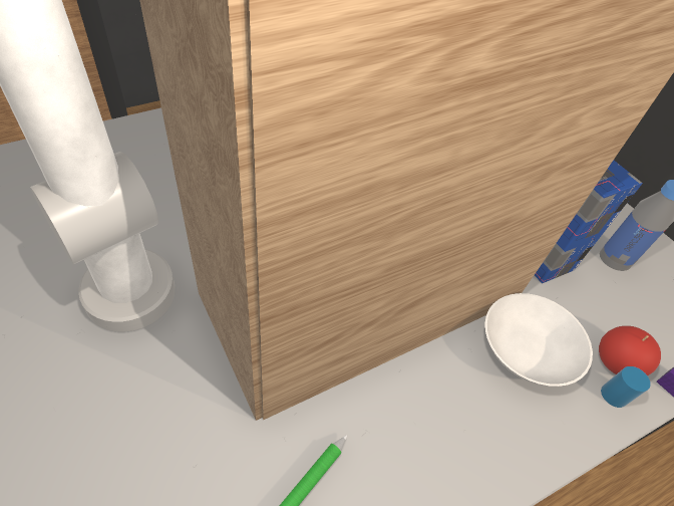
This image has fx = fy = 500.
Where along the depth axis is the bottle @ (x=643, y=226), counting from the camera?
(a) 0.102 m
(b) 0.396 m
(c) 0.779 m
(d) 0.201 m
c
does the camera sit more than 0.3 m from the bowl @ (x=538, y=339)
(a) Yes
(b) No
a
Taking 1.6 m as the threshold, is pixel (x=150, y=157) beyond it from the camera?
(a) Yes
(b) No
b
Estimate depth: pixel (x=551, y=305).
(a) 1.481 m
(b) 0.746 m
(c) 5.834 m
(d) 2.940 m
b
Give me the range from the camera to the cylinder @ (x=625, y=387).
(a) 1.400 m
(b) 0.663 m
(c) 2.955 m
b
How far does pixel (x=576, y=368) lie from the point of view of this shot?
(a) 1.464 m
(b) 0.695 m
b
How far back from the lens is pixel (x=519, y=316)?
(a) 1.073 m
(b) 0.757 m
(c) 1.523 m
b
